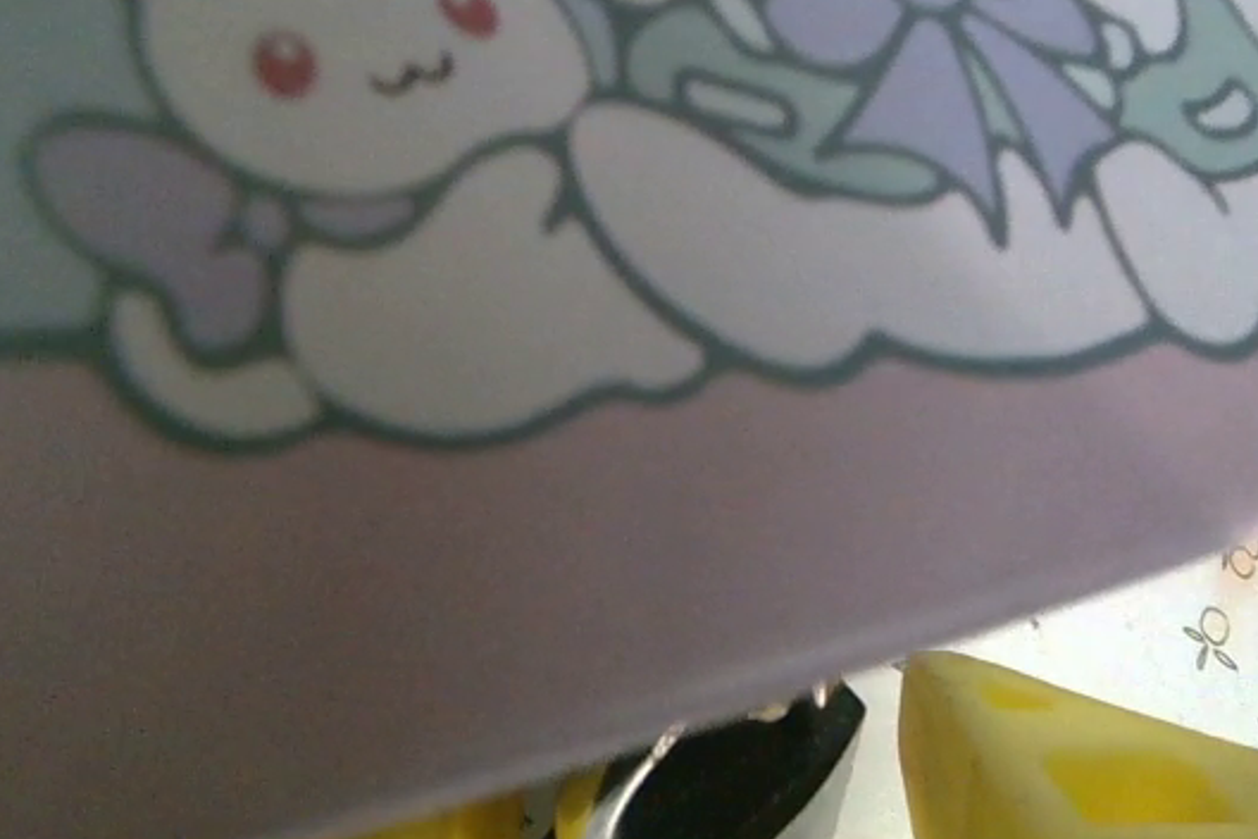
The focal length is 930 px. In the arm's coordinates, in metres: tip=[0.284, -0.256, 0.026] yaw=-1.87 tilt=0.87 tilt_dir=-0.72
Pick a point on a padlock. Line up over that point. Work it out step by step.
Padlock: at (704, 811)
Spot straight below the gripper: (707, 705)
Offset right in the image ≈ -0.001 m
Offset up in the image ≈ -0.010 m
Image right, in the arm's axes = (cos(yaw), sin(yaw)) = (cos(-1.87), sin(-1.87)) = (-0.295, -0.956)
Image up, in the arm's axes = (-sin(yaw), cos(yaw)) = (0.956, -0.295)
Move = offset right · image right + offset up · image up = -0.001 · (-0.295, -0.956) + (-0.010) · (0.956, -0.295) = (-0.009, 0.004) m
Goal = tip + move = (0.284, -0.256) + (-0.009, 0.004) = (0.275, -0.252) m
Length of the move = √((-0.009)² + 0.004²) = 0.010 m
Lined up to begin with (within 0.02 m)? 0.010 < 0.02, so yes
